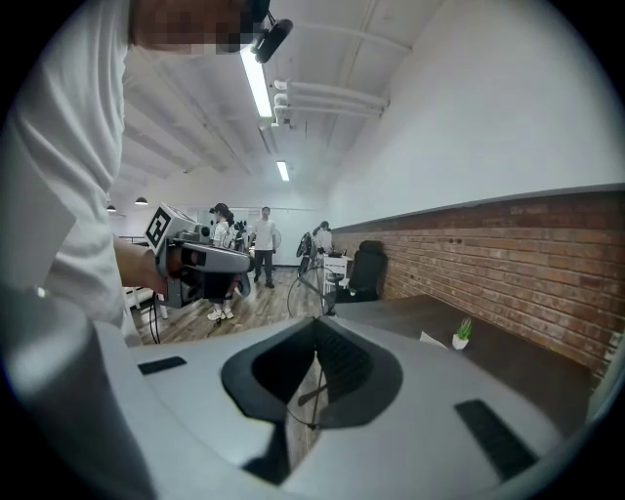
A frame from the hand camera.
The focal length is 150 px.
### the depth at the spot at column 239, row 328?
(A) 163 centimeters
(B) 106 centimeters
A

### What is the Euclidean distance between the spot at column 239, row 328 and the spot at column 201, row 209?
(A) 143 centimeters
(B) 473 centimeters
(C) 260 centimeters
B

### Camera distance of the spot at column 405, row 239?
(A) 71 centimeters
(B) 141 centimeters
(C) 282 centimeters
B

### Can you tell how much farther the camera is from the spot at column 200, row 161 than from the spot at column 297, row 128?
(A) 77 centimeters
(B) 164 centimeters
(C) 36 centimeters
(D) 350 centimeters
B

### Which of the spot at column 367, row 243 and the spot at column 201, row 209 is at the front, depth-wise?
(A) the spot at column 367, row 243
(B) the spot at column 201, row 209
A

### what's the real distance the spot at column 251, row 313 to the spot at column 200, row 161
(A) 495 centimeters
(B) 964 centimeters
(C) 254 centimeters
A

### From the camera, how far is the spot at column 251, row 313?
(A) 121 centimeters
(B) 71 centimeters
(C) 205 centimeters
C

